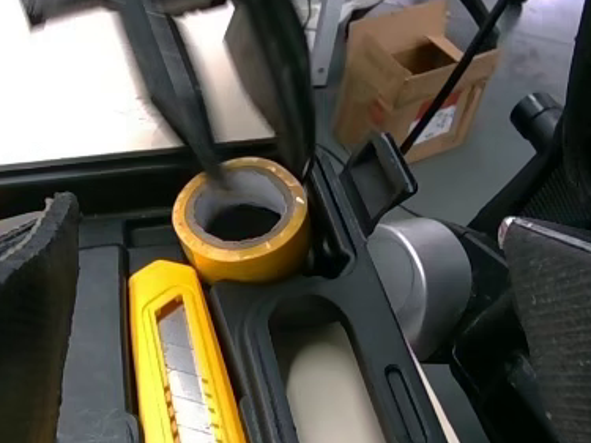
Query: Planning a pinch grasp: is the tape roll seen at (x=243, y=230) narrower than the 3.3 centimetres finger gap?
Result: nope
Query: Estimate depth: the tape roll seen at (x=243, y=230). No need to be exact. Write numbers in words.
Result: twenty-four centimetres
